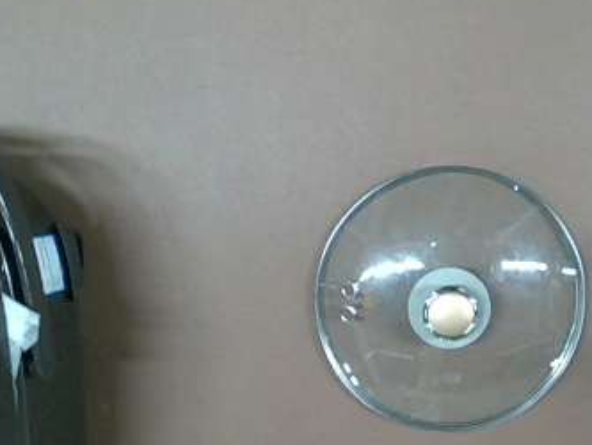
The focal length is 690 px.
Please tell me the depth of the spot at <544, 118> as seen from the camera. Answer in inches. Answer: About 23.2in.
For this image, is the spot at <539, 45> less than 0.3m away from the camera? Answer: No.
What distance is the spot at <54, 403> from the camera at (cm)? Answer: About 55.9cm.
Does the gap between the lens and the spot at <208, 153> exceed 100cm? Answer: No.
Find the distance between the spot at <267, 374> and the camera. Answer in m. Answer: About 0.636m.
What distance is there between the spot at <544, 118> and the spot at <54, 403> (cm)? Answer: About 46.9cm.
